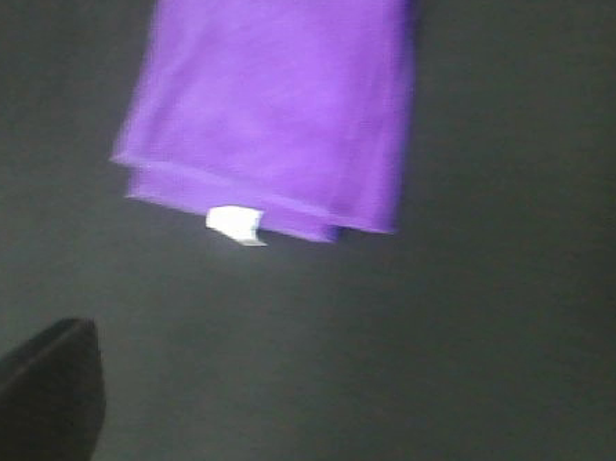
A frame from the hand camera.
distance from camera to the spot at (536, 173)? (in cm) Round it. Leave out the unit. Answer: 37
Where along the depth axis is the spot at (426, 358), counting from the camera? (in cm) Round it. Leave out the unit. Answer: 39
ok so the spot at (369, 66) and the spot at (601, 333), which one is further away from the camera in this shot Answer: spot at (369, 66)
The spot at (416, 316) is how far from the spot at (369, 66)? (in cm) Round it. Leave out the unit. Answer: 15
